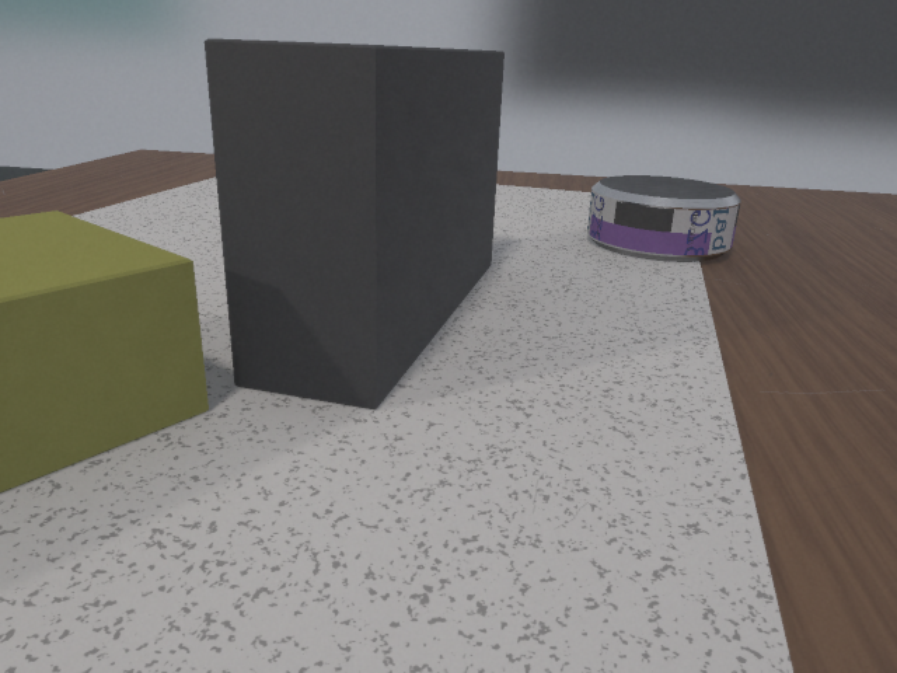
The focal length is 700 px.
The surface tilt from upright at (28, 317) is 0 deg.
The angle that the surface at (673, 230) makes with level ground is 90 deg.
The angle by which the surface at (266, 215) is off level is 90 deg.
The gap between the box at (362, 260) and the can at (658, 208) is 7.8 cm.
